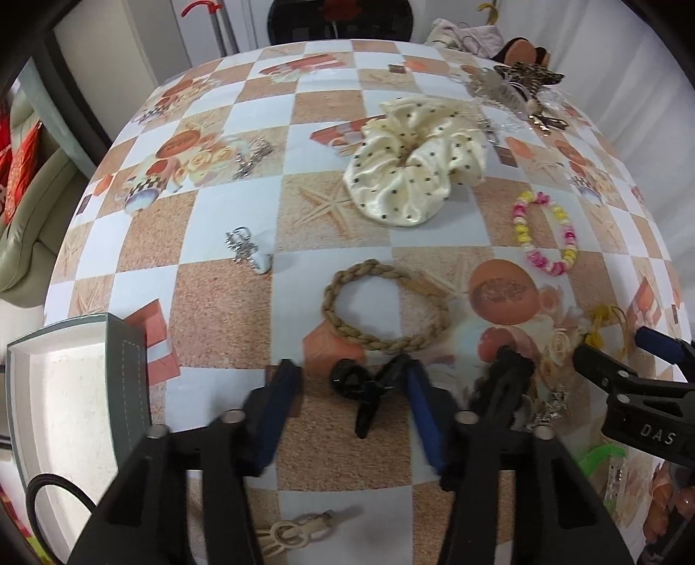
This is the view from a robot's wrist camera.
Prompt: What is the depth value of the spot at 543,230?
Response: 16.0 cm

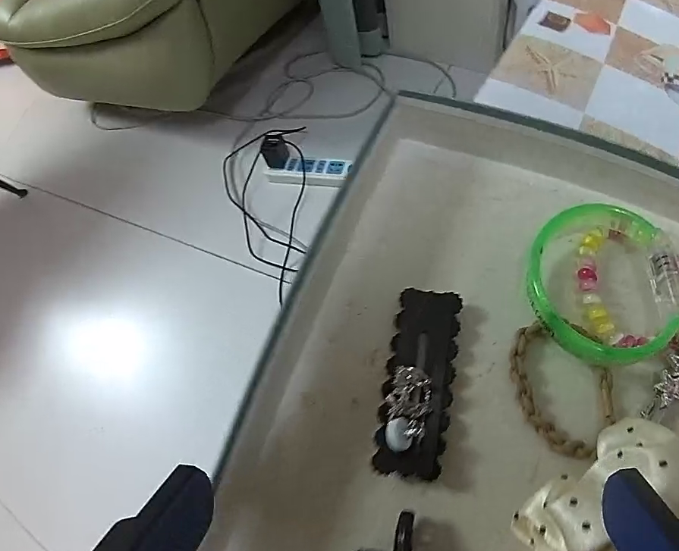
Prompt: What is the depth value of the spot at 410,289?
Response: 20.3 cm

